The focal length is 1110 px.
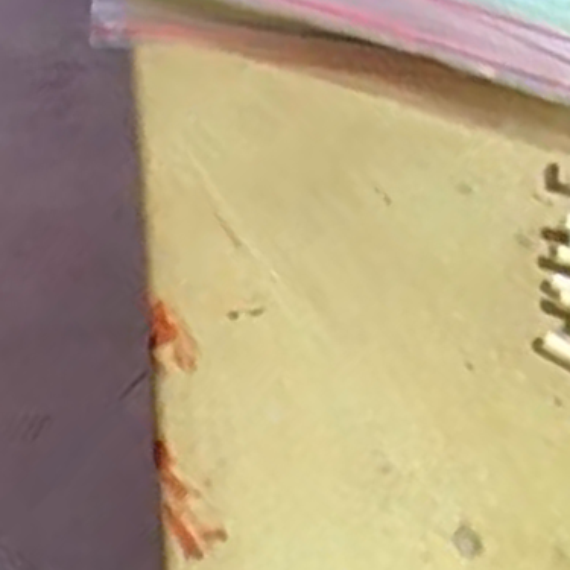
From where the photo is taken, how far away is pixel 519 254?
0.314 m

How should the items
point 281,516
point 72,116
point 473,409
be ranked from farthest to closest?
point 72,116
point 473,409
point 281,516

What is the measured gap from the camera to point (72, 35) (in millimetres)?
1415

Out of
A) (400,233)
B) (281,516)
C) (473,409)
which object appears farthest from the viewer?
(400,233)

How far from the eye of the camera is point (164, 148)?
312mm

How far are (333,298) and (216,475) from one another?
0.061 meters

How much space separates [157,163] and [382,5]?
0.270 feet

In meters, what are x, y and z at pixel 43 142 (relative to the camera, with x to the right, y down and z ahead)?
(-0.325, -0.192, 1.466)

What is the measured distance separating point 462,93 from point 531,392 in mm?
97

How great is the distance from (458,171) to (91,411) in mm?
1227

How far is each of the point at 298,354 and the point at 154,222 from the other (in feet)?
0.174

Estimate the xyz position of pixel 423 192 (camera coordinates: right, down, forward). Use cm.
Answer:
(3.9, -2.7, 32.0)

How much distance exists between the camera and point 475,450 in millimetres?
273

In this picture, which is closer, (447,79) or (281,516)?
(281,516)

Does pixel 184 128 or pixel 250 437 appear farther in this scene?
pixel 184 128

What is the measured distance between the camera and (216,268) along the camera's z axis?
288 millimetres

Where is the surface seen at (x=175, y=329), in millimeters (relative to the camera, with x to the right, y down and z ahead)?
(-27, 11, 276)

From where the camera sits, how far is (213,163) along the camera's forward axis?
31.0cm

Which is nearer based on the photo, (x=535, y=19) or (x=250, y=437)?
(x=250, y=437)

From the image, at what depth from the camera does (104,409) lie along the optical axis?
1491mm

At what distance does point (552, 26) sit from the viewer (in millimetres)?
319

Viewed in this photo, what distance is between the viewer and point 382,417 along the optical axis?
0.273 metres

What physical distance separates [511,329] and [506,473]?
42 millimetres
